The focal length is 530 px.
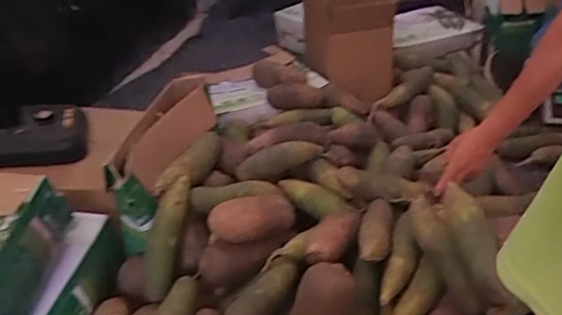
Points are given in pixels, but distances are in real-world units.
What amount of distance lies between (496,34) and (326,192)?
1.183 metres

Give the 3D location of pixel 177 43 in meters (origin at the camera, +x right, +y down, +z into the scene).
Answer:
(-0.443, -0.488, 2.266)

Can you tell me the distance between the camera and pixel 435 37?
178.7 cm

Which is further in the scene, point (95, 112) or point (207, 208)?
point (95, 112)

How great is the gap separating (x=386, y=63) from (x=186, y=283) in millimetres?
952

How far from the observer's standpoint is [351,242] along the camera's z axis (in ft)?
2.892

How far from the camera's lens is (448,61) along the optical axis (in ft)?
5.776

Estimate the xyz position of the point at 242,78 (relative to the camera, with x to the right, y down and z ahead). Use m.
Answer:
(-0.113, -0.235, 1.565)

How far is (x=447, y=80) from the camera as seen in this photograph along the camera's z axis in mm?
1530

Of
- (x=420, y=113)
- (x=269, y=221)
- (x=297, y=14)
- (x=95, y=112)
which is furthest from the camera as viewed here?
(x=297, y=14)

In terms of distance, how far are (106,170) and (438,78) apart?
3.232 ft

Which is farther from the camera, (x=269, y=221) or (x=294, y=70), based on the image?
(x=294, y=70)

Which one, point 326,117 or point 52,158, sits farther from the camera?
point 326,117

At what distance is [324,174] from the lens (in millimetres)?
1128

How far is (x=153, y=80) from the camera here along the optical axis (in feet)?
6.937

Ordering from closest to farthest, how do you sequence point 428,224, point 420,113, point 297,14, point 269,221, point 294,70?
point 428,224 < point 269,221 < point 420,113 < point 294,70 < point 297,14

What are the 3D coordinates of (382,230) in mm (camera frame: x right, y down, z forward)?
(170, 124, 893)

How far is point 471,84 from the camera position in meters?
1.597

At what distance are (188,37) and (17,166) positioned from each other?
4.336 ft

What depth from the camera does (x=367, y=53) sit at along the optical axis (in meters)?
1.488

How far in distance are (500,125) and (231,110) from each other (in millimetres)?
703

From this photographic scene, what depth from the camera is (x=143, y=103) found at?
2057 mm

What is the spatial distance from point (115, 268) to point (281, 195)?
33.6cm
